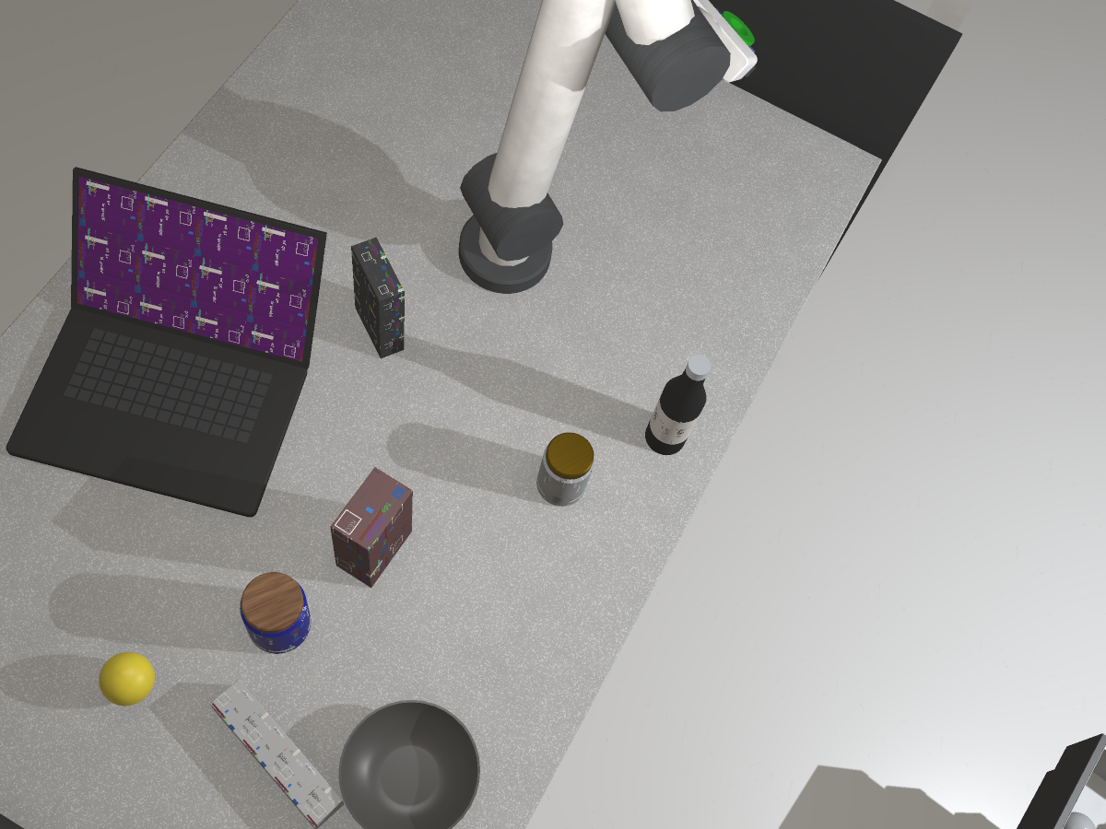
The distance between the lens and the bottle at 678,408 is 167 centimetres.
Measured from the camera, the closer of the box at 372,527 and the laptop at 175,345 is the box.
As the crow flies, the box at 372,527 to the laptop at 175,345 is 46 centimetres.
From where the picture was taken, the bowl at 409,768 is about 158 centimetres away.
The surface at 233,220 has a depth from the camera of 168 centimetres.
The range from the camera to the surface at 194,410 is 174 centimetres.
